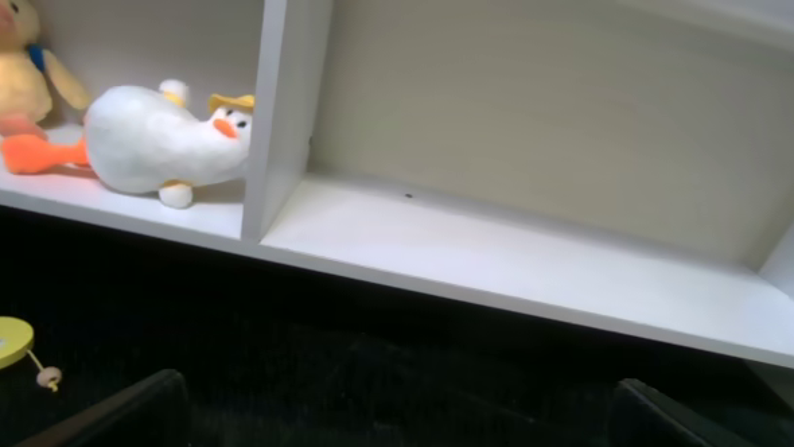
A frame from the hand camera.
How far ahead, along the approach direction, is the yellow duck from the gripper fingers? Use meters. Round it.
approx. 0.29 metres

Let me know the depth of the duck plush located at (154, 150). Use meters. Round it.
approx. 0.29 metres

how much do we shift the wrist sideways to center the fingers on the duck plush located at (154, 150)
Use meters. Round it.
left 0.17 metres

